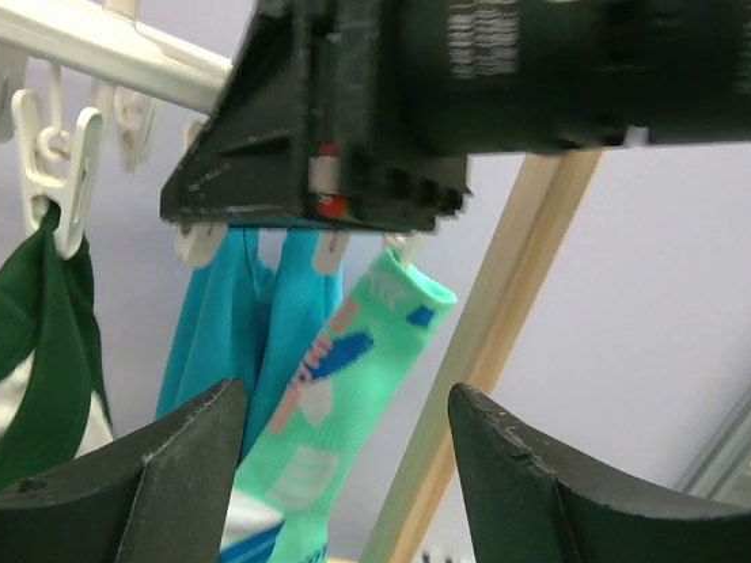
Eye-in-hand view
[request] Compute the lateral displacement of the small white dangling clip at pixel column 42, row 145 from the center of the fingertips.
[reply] Approximately 4.0 inches to the left.
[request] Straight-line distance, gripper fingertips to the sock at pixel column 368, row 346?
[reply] Around 6.6 inches, I'd say.
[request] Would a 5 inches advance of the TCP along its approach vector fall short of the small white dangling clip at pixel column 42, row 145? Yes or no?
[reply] No
